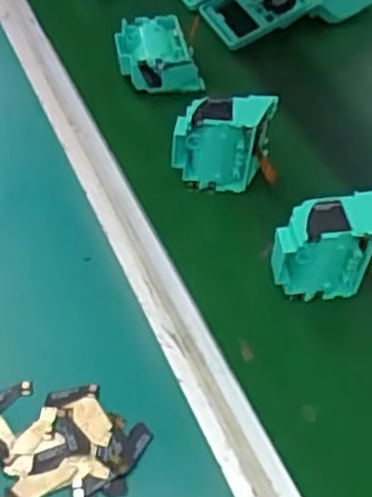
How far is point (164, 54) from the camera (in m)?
0.655
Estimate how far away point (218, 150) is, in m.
0.561
